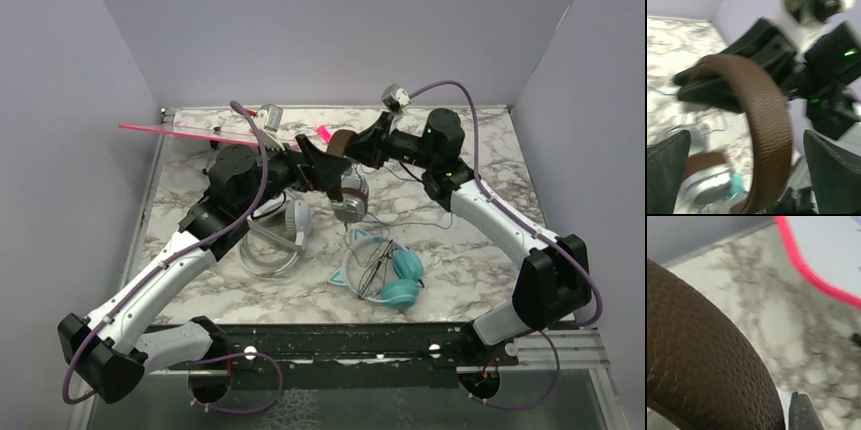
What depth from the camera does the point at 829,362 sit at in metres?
0.535

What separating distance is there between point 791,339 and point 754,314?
0.069 metres

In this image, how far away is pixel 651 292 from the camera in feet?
0.307

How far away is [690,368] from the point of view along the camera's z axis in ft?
0.293

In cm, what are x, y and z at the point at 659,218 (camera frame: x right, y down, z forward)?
(-13.9, -15.5, 73.9)

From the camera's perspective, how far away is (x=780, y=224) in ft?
1.067

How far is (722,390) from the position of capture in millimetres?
92

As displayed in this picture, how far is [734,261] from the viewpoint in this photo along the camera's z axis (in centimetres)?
70.0

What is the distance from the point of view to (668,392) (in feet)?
0.282

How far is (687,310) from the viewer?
97mm

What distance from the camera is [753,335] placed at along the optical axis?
0.595m

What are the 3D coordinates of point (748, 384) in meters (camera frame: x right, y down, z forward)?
(-0.001, 0.013, 0.100)

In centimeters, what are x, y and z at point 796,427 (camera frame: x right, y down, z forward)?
(1.0, 2.4, 10.8)

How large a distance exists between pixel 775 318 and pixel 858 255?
0.817 ft

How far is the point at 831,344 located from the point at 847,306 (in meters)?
0.061
